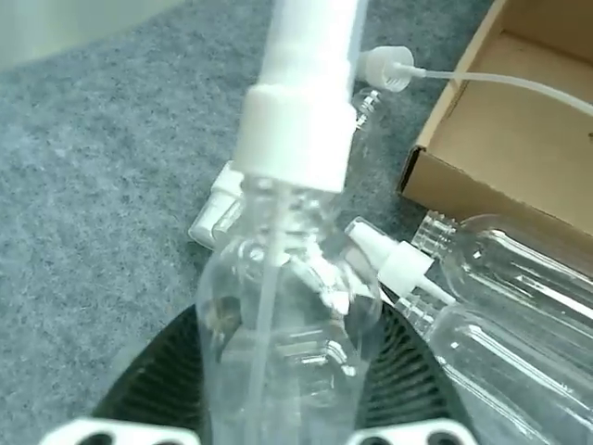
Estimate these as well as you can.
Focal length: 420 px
In terms of distance to the camera, which is greater: point (x=325, y=161) or point (x=19, y=256)?
point (x=19, y=256)
Quick one: depth of point (x=505, y=234) in metres? Just the number.
0.176
How far from the camera would you say point (x=508, y=297) is in metres? Just the number.
0.178
Q: distance between point (x=508, y=297) and point (x=325, y=161) in metres? Just the number.
0.139
Estimate the distance between the camera and point (x=118, y=388). I need it in metres. Just the number.
0.082
What depth would a depth sensor at the camera report for point (x=460, y=341) in metres? Just the number.
0.167
From where this photo was taken, how far away is point (x=152, y=56) in metres? Just the number.
0.263
distance point (x=460, y=341) and point (x=505, y=234)
I need it in metres. Just the number.
0.049
